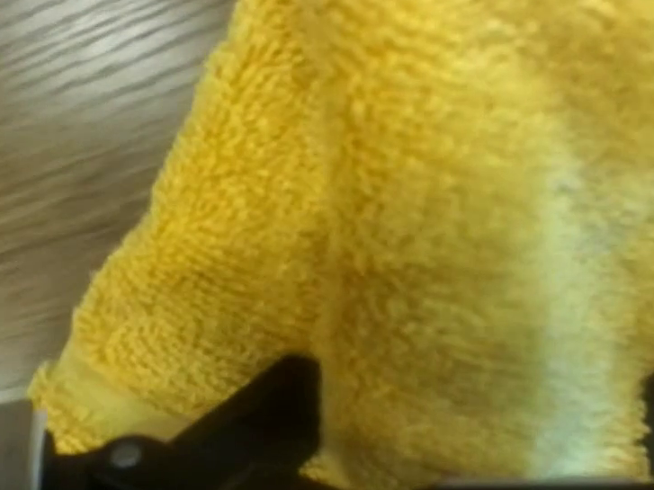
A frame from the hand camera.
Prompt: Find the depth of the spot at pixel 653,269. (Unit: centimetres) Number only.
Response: 12.7

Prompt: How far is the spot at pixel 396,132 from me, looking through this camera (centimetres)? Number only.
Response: 12.2

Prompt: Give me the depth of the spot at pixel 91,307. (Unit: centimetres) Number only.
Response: 14.7

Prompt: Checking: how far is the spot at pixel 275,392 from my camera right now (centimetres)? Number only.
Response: 12.3

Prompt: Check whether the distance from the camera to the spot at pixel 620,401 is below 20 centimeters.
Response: Yep.

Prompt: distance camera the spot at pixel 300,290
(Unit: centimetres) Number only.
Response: 13.9

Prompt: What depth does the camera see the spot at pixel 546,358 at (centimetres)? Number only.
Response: 13.0

